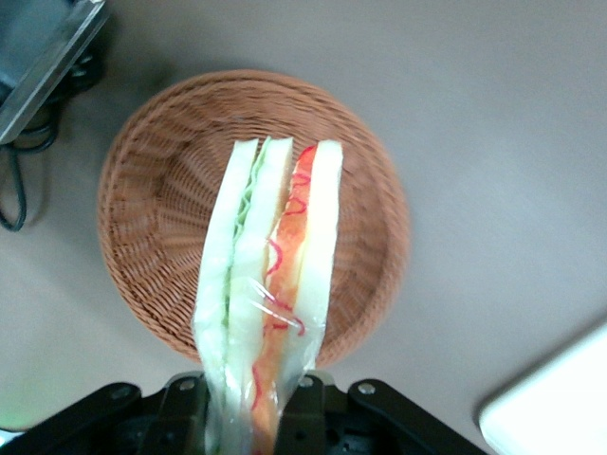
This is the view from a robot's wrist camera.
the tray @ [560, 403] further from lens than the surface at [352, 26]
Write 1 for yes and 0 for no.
1
